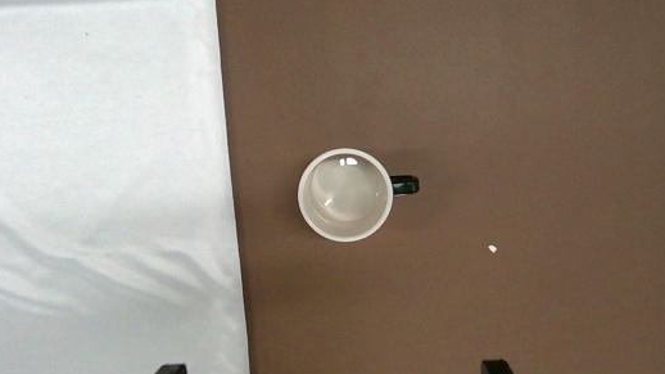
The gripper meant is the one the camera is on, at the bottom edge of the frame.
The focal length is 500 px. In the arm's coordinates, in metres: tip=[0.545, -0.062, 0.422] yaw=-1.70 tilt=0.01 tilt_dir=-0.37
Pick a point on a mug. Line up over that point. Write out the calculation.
Mug: at (347, 194)
Where the gripper would land: (355, 202)
Gap right in the picture ≈ -0.009 m
Gap up in the picture ≈ 0.009 m
Picture right, in the arm's axes = (cos(yaw), sin(yaw)) = (cos(-1.70), sin(-1.70)) = (-0.129, -0.992)
Picture up, in the arm's axes = (-sin(yaw), cos(yaw)) = (0.992, -0.129)
Move = gap right * picture right + gap up * picture up = -0.009 * (-0.129, -0.992) + 0.009 * (0.992, -0.129) = (0.010, 0.008) m
New position = tip + move = (0.545, -0.062) + (0.010, 0.008) = (0.555, -0.054) m
Distance to move = sqrt(0.010^2 + 0.008^2) = 0.013 m
Lined up before the move (within 0.02 m)? 0.013 < 0.02, so yes
